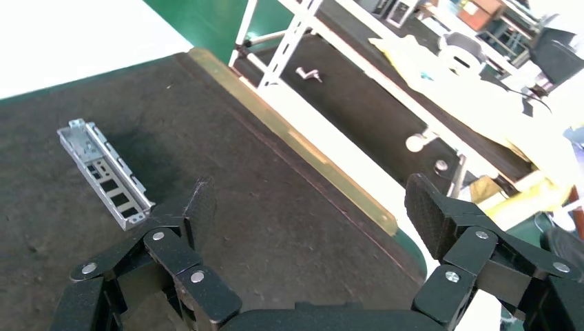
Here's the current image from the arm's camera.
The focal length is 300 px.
| closer: the surface at 188,80 or the surface at 100,262 | surface at 100,262 |
| true distance the surface at 188,80 to the surface at 421,100 (cm) | 77.7 |
| distance between the surface at 100,262 and the surface at 281,254 (cm) | 26.3 |
| more remote of the surface at 168,257 and the surface at 421,100 | surface at 421,100 |
| front-most of the surface at 343,232, the surface at 281,254 | surface at 281,254 |
| the surface at 257,280 camera range (cm) | 31.2 |
| real distance the surface at 343,232 to the surface at 168,257 (cm) | 33.2 |
